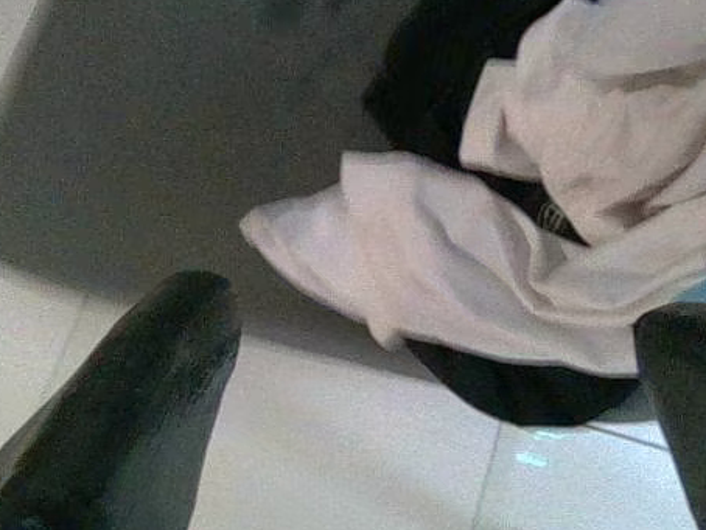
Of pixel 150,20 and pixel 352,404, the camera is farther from pixel 352,404.
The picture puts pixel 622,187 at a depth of 26.6 centimeters.
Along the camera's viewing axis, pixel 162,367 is 7.6 centimeters out.
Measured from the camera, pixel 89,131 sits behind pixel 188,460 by 39.8 centimeters.
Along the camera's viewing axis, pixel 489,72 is 32.2 centimeters out.
